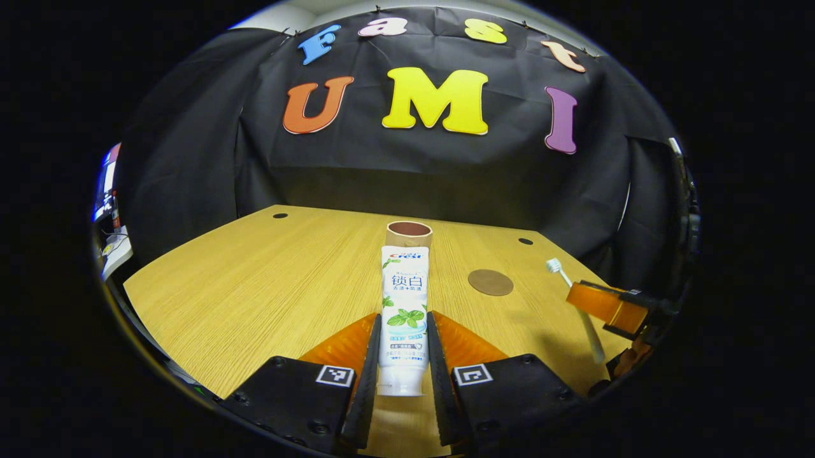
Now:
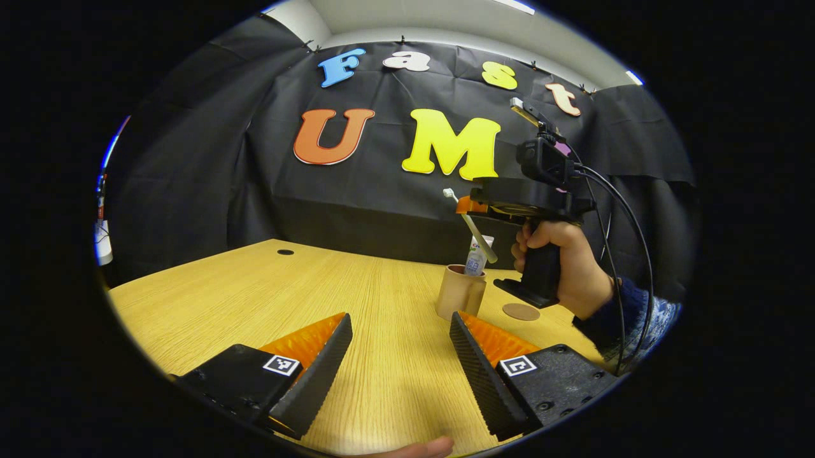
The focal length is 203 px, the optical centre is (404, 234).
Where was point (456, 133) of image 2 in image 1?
[436, 87]
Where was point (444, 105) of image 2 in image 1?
[423, 62]
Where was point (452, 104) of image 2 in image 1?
[432, 60]
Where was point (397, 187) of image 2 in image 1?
[379, 144]
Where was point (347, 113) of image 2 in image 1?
[328, 83]
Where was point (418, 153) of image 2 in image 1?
[397, 109]
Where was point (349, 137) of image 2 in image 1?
[331, 104]
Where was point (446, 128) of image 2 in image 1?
[426, 83]
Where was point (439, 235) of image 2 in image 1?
[424, 188]
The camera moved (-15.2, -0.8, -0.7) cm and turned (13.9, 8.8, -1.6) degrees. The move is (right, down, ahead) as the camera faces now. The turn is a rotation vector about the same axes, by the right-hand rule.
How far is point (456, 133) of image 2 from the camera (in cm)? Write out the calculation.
Match in image 1: (436, 87)
Lens distortion: too large to triangulate
Depth ≈ 63.9 cm
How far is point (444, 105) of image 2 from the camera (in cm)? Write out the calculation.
Match in image 1: (423, 62)
Lens distortion: too large to triangulate
Depth ≈ 63.0 cm
